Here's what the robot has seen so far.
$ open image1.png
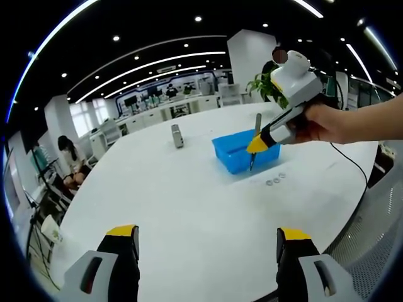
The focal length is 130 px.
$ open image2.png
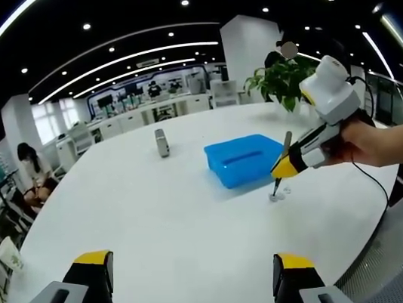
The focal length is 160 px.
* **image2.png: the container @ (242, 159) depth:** 15.7 in
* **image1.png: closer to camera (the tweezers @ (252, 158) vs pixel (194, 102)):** the tweezers @ (252, 158)
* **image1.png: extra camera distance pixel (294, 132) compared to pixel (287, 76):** 1.7 in
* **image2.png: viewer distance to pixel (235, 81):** 113.5 in
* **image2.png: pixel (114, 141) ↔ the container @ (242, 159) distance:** 30.9 in
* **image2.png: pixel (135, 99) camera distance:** 194.8 in
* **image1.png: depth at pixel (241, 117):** 28.8 in
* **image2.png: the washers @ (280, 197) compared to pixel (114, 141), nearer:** the washers @ (280, 197)
